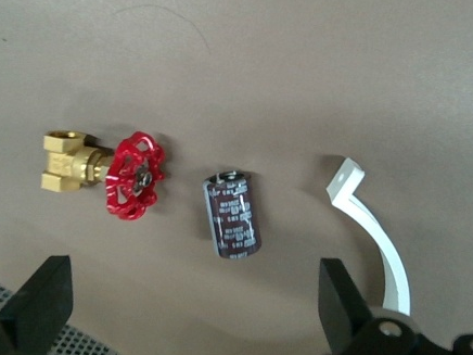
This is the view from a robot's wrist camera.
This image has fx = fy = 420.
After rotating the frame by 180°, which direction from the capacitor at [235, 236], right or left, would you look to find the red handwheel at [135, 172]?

right

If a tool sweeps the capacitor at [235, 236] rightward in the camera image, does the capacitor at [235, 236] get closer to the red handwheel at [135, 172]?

no

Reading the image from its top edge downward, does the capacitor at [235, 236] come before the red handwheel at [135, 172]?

no

